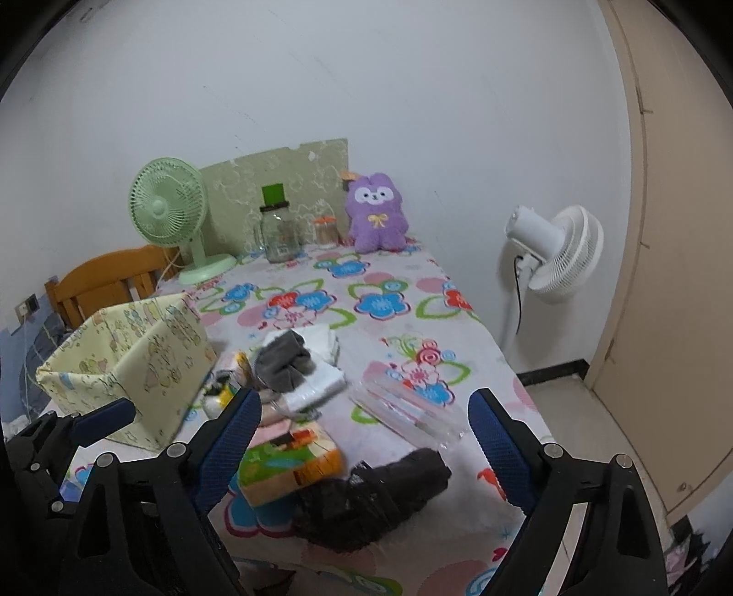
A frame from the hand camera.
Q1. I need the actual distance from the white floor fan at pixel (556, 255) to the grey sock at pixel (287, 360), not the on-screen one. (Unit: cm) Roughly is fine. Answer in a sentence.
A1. The distance is about 69 centimetres.

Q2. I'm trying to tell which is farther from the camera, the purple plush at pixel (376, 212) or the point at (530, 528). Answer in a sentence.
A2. The farther one is the purple plush at pixel (376, 212).

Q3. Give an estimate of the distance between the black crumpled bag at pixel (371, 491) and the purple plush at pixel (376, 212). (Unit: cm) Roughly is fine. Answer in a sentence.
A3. I get 58 centimetres.

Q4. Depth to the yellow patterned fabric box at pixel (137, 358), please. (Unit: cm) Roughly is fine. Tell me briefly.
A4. Around 18 centimetres.

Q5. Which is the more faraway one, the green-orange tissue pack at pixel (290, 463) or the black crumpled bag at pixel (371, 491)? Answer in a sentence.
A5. I think the green-orange tissue pack.

